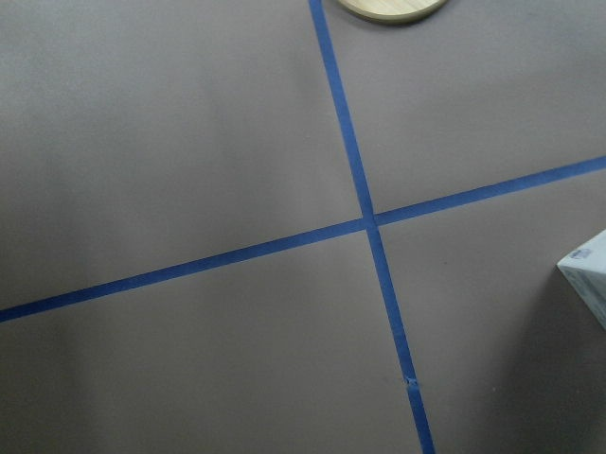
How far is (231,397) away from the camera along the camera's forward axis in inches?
14.14

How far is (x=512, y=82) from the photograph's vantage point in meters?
0.339

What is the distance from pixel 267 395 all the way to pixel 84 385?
0.153 m

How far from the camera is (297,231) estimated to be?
13.87 inches

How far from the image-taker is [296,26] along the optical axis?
13.69 inches

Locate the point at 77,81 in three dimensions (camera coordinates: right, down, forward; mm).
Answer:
(-185, -121, 360)

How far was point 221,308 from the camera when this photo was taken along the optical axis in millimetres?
358

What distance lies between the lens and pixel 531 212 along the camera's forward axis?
34.1 cm

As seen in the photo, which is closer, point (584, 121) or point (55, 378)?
point (584, 121)

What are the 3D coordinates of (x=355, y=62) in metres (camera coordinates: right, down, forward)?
(0.041, -0.131, 0.346)

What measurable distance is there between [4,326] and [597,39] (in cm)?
53.0

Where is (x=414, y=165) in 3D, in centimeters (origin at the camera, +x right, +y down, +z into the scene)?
(8.7, -5.0, 34.5)

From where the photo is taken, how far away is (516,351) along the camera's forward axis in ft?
1.131

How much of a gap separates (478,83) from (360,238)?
0.151 metres

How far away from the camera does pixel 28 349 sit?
0.368 m

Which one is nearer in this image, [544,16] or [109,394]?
[544,16]

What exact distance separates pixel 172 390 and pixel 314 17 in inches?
12.65

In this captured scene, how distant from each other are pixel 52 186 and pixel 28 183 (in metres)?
0.021

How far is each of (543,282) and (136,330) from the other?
0.327 m

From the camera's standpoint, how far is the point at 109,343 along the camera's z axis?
364mm

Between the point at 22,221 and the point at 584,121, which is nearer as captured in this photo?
the point at 584,121
